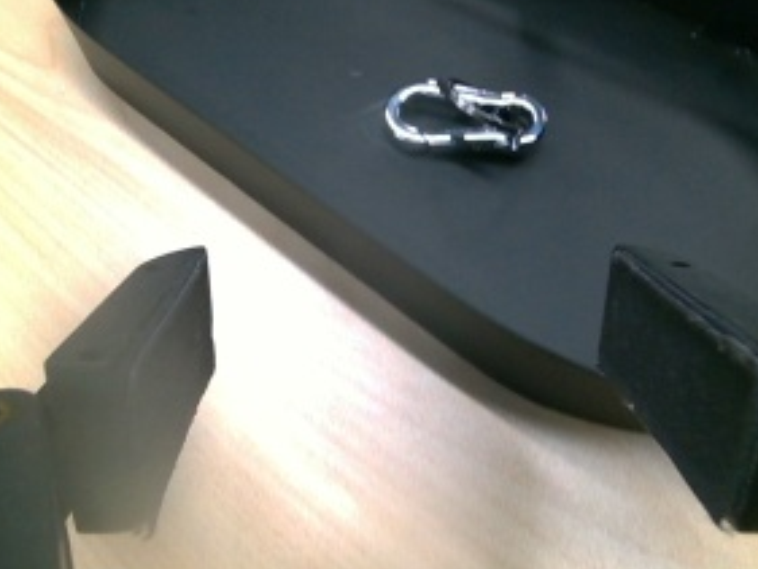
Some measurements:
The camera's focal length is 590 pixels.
With the camera turning leftward, would whatever is at the centre of the current view leave the shot earlier or later than the black oval tray seen at (732,87)?
(A) earlier
(B) later
Answer: B
If a pan meant to centre the black oval tray seen at (732,87) went the wrong way, which edge of the view would the black oval tray seen at (732,87) drift toward, right or left?
(A) left
(B) right
Answer: B
